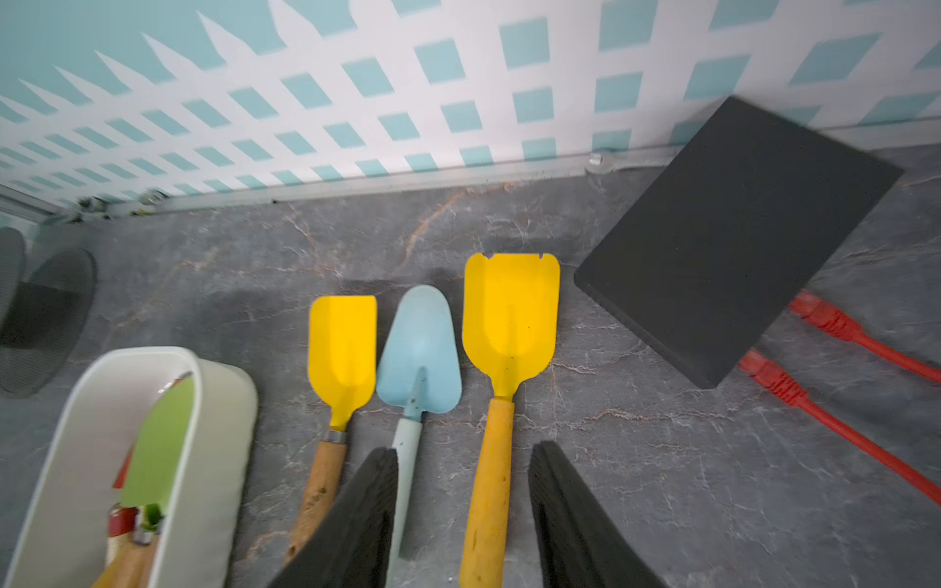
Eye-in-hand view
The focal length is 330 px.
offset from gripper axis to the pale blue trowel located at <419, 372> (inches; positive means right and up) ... [-1.4, -3.4]
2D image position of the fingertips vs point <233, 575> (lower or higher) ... higher
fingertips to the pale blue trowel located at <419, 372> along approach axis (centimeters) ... 14.0
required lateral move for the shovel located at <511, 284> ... right
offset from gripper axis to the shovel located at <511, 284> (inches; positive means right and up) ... [1.4, -0.9]
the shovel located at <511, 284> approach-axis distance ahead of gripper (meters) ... 0.161
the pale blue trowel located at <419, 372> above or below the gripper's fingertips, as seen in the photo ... above
